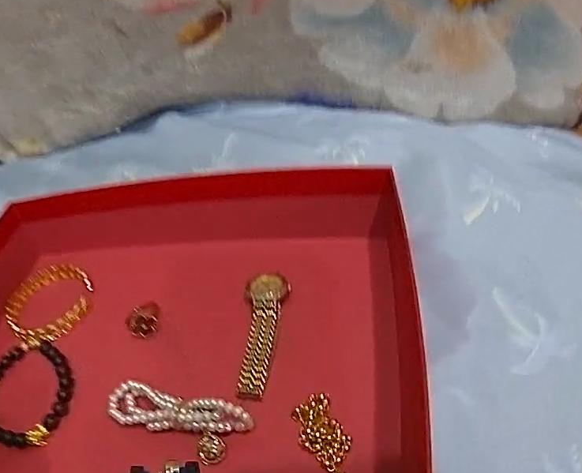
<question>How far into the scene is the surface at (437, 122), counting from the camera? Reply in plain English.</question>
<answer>Along the camera's viewing axis, the surface at (437, 122) is 370 millimetres out.</answer>
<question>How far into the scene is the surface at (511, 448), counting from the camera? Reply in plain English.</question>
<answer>Along the camera's viewing axis, the surface at (511, 448) is 181 millimetres out.</answer>
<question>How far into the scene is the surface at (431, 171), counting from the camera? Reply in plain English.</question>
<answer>Along the camera's viewing axis, the surface at (431, 171) is 306 millimetres out.</answer>
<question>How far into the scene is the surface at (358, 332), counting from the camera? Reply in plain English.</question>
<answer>Along the camera's viewing axis, the surface at (358, 332) is 234 millimetres out.</answer>
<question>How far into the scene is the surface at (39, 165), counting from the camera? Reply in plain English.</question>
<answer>Along the camera's viewing axis, the surface at (39, 165) is 414 millimetres out.</answer>
